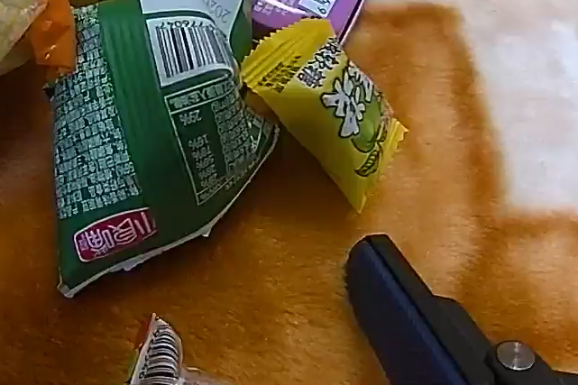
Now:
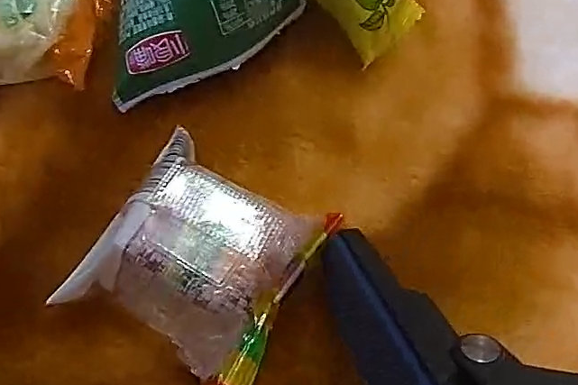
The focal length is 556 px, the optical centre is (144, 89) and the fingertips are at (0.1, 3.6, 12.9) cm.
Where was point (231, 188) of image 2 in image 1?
out of view
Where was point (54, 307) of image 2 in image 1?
out of view
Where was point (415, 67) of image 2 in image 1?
[403, 202]
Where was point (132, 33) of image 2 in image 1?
[81, 210]
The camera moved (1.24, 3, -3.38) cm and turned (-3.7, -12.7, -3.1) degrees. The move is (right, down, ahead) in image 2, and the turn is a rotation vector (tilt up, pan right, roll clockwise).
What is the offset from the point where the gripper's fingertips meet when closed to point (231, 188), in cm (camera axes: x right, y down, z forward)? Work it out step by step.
Match in image 1: out of view, so can't triangulate
Depth by eye ≈ 11.3 cm
Right of the camera = (x - centre x) * depth / focal length = (231 - 144) * 11.3 / 556 = 1.8 cm
Down from the camera = (y - centre y) * depth / focal length = (188 - 89) * 11.3 / 556 = 2.0 cm
Offset = (right, down, depth) - fingertips = (1.8, 2.0, 11.3) - (0.1, 3.6, 12.9) = (1.7, -1.6, -1.6) cm
Between the fingers? no
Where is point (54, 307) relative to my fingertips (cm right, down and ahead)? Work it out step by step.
Match in image 1: out of view, so can't triangulate
Depth by eye ≈ 11.9 cm
Right of the camera ≈ -2.1 cm
Down from the camera ≈ 5.0 cm
Offset = (right, down, depth) - fingertips = (-2.1, 5.0, 11.9) - (0.1, 3.6, 12.9) = (-2.2, 1.4, -1.0) cm
Between the fingers? maybe
